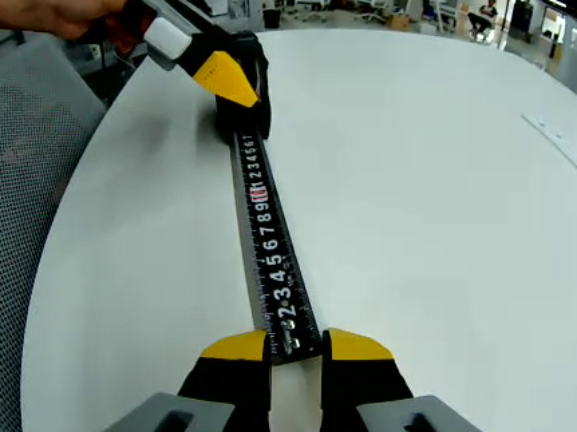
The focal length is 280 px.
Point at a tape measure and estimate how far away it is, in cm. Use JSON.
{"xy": [289, 325], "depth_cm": 11.1}
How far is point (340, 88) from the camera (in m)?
0.325
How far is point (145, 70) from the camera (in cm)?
41.1
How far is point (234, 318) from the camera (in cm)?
13.3
